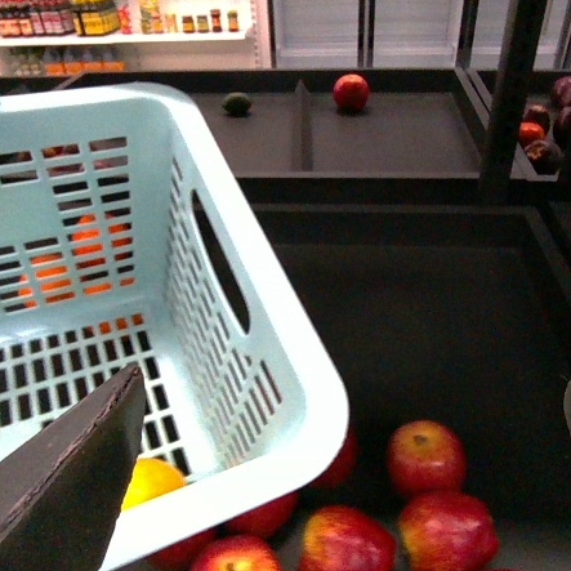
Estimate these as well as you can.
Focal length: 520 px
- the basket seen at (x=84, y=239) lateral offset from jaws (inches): 7.3 to the left
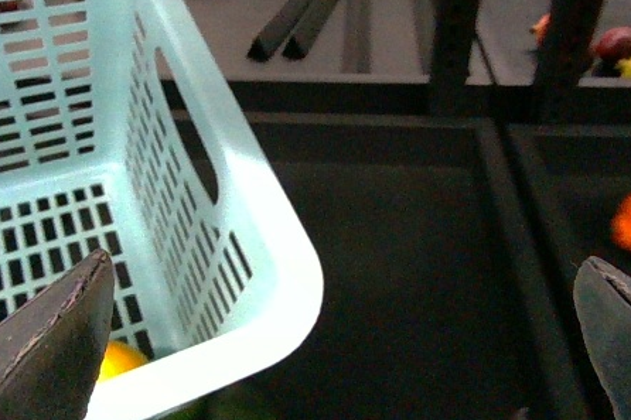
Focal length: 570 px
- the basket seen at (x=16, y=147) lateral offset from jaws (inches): 9.0 to the left
